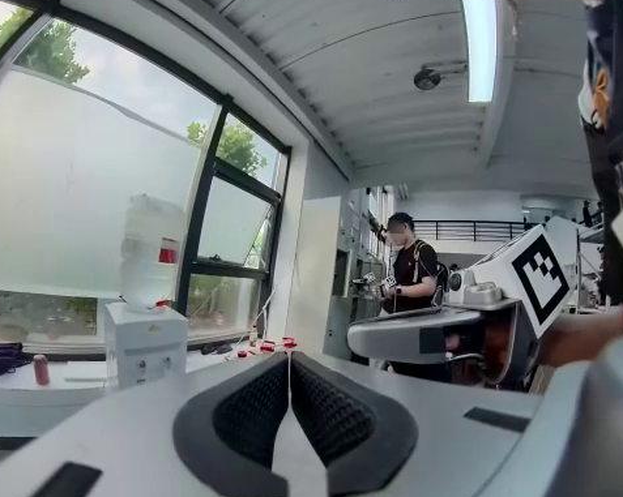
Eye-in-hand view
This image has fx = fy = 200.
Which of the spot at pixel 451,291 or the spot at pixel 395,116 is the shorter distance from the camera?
spot at pixel 451,291
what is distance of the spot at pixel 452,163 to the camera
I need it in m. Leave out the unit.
2.29
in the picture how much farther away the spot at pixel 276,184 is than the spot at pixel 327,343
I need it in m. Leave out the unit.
0.51
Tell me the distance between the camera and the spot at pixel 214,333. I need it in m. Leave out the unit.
1.57
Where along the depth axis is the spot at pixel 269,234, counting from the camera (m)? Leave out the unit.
2.06
